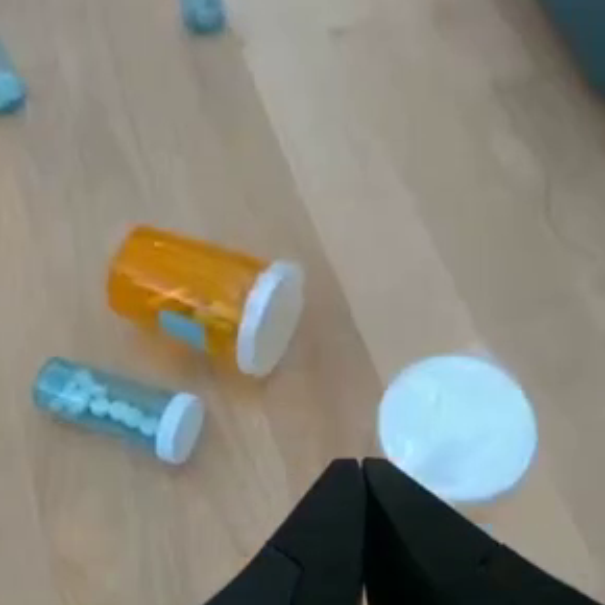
Give an estimate of the overall length of the orange bottle at (x=211, y=295). A rough figure will do. Answer in a sentence. Answer: The object referred to as the orange bottle at (x=211, y=295) is roughly 74 mm long.
How far should the jaws open to grab the orange bottle at (x=211, y=295)? A rough figure will do. Answer in a sentence. Answer: Edge to edge, the orange bottle at (x=211, y=295) spans 37 mm.
